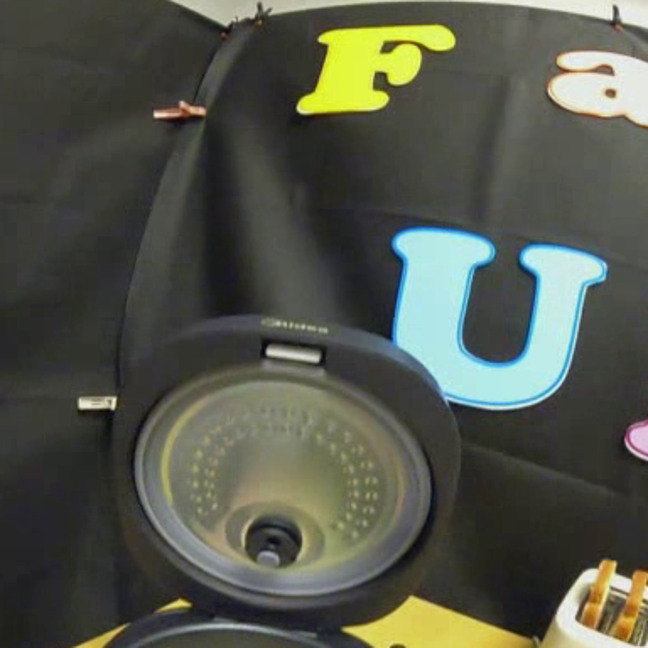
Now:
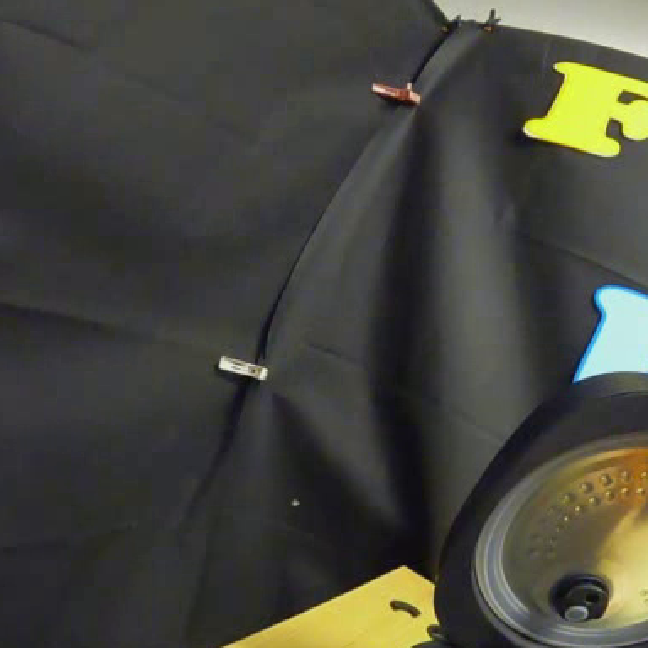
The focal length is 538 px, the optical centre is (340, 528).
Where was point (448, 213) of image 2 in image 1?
[244, 210]
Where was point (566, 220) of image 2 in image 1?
[353, 181]
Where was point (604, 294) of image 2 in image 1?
[401, 240]
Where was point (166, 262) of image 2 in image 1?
out of view
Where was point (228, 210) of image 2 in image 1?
[40, 271]
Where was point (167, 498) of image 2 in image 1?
[71, 531]
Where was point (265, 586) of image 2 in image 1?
hidden
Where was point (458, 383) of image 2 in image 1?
hidden
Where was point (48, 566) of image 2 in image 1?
out of view
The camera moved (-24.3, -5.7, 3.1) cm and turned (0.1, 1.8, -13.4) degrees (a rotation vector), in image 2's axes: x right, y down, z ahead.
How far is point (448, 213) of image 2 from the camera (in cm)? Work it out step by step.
In image 1: (244, 210)
Lens distortion: too large to triangulate
Depth by eye ≈ 82.2 cm
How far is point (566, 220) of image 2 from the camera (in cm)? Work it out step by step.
In image 1: (353, 181)
Lens distortion: too large to triangulate
Depth by eye ≈ 74.7 cm
